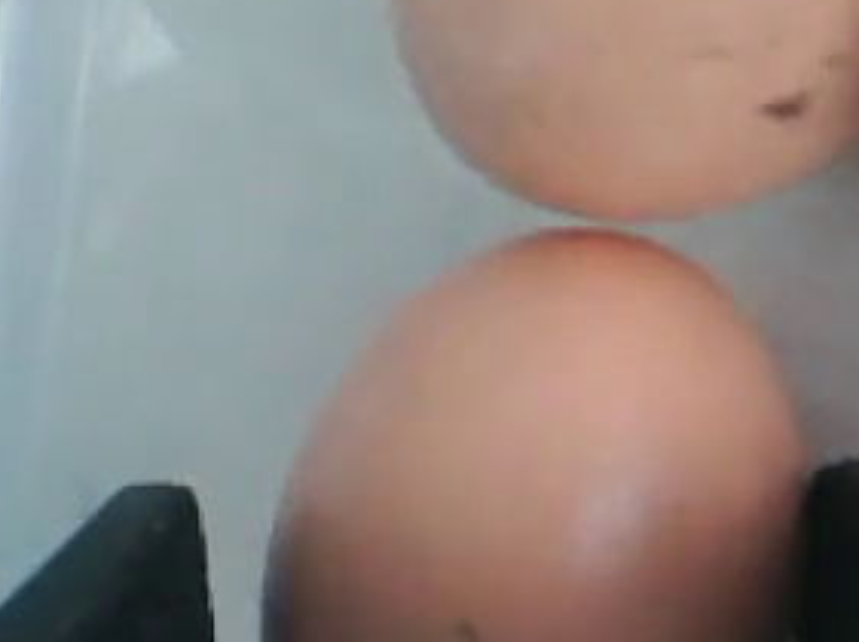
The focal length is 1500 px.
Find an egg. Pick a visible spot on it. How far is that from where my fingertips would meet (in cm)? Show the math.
Where the fingertips would meet: pixel (505, 590), depth ≈ 12.0 cm
Egg: pixel (533, 564), depth ≈ 9.8 cm
Forward = object depth − fingertip depth = 9.8 − 12.0 = -2.2 cm
Right of the fingertips ≈ 0.2 cm
Down from the fingertips ≈ -0.8 cm
Distance = √(forward² + right² + down²) = √((-2.2)² + 0.2² + (-0.8)²) = 2.3 cm
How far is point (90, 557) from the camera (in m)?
0.102
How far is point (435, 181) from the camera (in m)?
0.161
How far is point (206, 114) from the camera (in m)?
0.189
